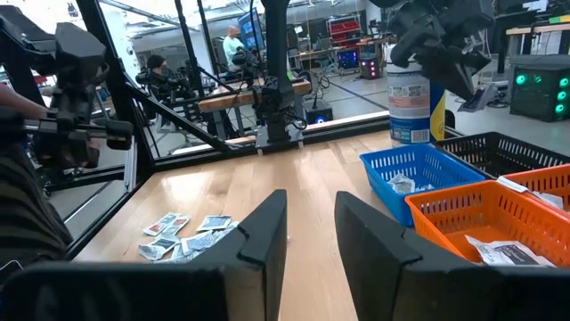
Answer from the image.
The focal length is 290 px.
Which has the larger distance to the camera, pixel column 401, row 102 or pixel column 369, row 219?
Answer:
pixel column 401, row 102
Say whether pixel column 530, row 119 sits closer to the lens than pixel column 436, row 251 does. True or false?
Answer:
false
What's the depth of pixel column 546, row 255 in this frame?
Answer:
approx. 293 mm
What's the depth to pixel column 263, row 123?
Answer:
approx. 754 mm
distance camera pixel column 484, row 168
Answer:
approx. 500 mm
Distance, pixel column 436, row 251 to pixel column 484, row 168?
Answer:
approx. 538 mm
